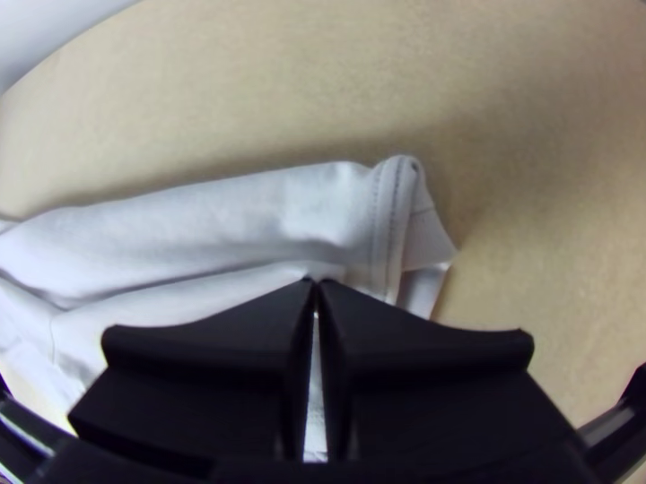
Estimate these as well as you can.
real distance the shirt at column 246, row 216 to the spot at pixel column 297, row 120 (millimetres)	47
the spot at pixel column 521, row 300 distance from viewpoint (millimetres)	114
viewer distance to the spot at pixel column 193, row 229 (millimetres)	121
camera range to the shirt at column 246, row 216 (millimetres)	116
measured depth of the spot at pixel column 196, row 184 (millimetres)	123
